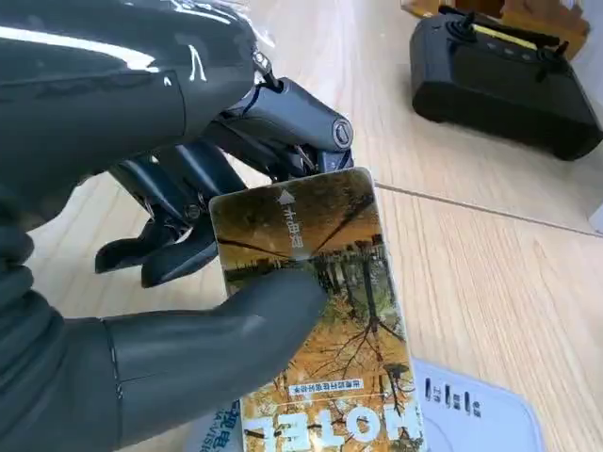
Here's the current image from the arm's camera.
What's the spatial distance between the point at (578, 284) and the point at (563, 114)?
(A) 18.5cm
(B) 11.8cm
A

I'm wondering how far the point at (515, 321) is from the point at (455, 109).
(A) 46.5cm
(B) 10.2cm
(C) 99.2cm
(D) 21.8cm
D

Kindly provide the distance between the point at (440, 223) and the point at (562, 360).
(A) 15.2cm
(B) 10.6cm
B

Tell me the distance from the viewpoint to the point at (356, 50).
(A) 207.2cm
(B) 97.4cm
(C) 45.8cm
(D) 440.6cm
C

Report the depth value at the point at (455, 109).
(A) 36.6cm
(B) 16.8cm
A

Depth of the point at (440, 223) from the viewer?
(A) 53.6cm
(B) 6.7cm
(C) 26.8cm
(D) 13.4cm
C

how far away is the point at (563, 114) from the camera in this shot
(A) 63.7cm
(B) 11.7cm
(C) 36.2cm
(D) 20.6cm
C

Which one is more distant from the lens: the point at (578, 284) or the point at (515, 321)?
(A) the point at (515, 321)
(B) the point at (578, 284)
B

